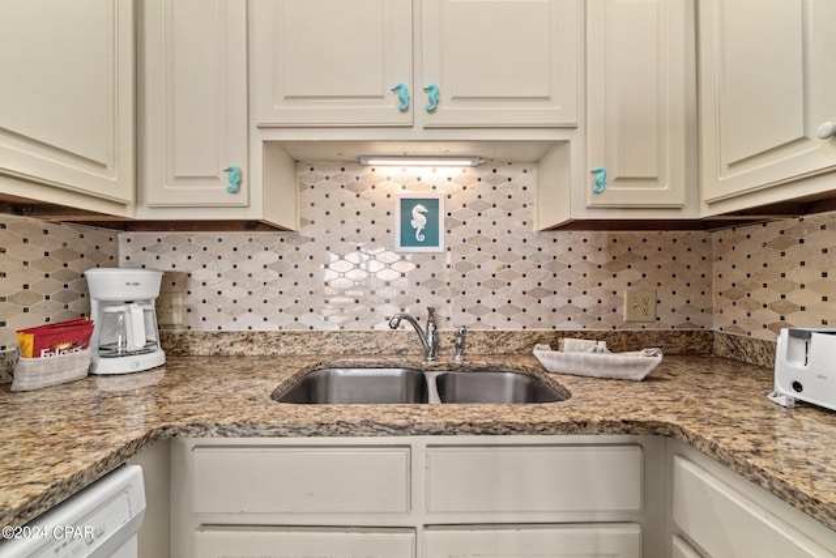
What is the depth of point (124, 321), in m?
1.212
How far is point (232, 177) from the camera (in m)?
1.159
